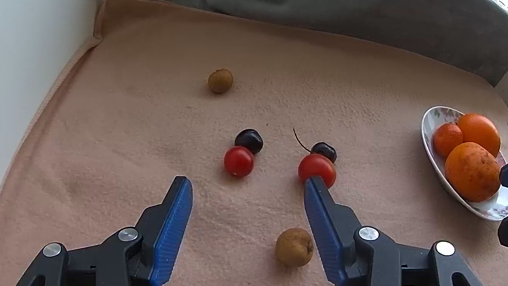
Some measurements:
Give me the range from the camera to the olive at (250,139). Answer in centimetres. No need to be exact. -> Approx. 24 cm
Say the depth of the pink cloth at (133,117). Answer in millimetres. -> Approx. 243 mm
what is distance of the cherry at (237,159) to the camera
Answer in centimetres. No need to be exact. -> Approx. 21 cm
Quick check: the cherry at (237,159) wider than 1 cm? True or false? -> True
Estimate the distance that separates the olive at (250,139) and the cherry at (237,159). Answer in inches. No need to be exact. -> Approx. 1 in
